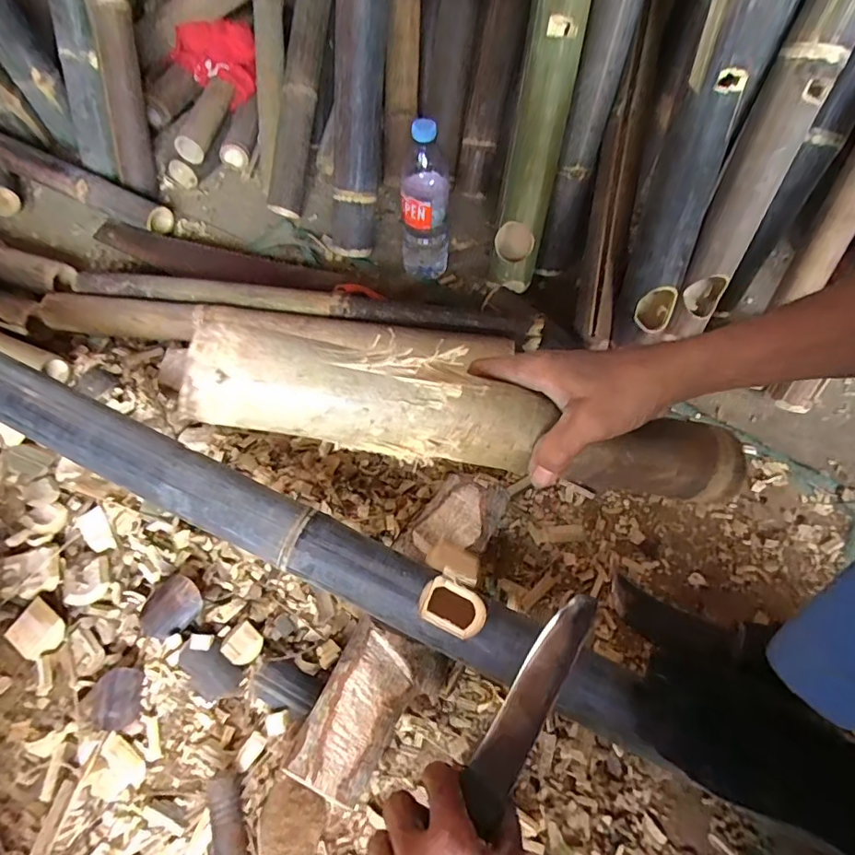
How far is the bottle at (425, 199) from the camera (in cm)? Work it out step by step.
Endpoints: (425, 117), (425, 280)
Real span ≈ 24.0 cm
Span in pixels = 280 - 117 = 163 px
Focal length ≈ 520 px
Depth = focal length · real span / span in pixels = 520 · 24.0 / 163 = 76.6 cm
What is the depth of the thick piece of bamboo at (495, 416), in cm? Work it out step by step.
Endpoints: (185, 364), (743, 454)
Real span ≈ 39.9 cm
Span in pixels = √((743 - 185)² + (454 - 364)²) = 565 px
Depth = focal length · real span / span in pixels = 520 · 39.9 / 565 = 36.7 cm
